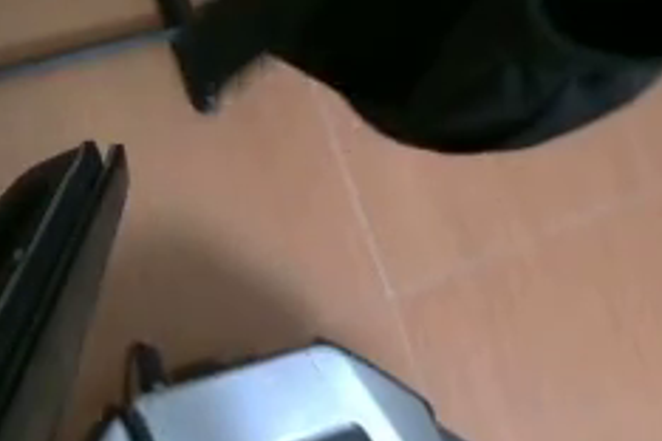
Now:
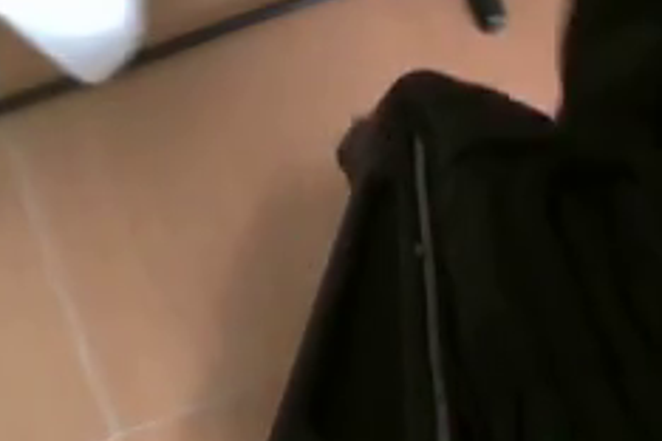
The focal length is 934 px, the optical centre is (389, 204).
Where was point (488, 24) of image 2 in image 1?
[204, 104]
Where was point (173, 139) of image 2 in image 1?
out of view
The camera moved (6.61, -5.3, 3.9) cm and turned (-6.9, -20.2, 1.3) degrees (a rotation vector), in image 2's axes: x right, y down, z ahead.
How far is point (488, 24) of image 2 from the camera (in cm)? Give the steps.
In image 1: (204, 104)
Lens distortion: small
Corrected for the turn = (204, 104) rotated by (6.9, 20.2, -1.3) degrees = (533, -11)
Disparity in x = 533 - 488 = 45 px
Pixels from centre = 533 - 389 = 144 px
Depth = (focal length * move right - pixels from centre * move ahead) / disparity = (934 * 6.61 - 144 * 3.9) / 45 = (6173.74 - 561.6) / 45 = 5612.14 / 45 = 124.7 cm
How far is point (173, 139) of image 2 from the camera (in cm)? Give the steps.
In image 1: out of view, so can't triangulate
Estimated depth: about 125.0 cm
